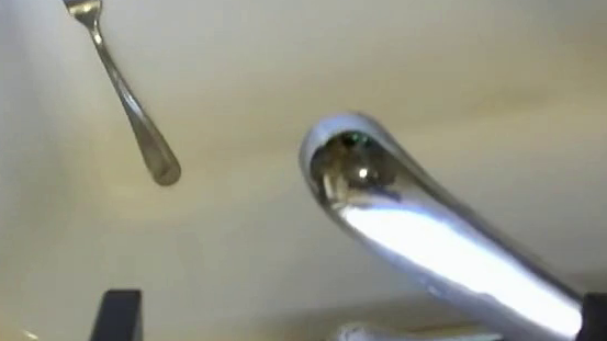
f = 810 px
### Compute the depth of the spout @ 448,241 in camera coordinates. Reply in plain English.
Depth: 9.1 inches.

### Checking: how far is the spot at 43,245 from my camera right now? Reply in plain English.
Approximately 22.0 inches.

### What distance separates the spot at 350,293 from the camera? Reply in plain English.
The depth is 19.8 inches.

### distance camera the spot at 469,84
Reply in plain English.
23.4 inches.

### How far is the spot at 412,250 from me, looking through this camera? Reply in plain English.
The camera is 9.2 inches from the spot at 412,250.

### The spot at 334,171 closer than the spot at 370,286?
yes

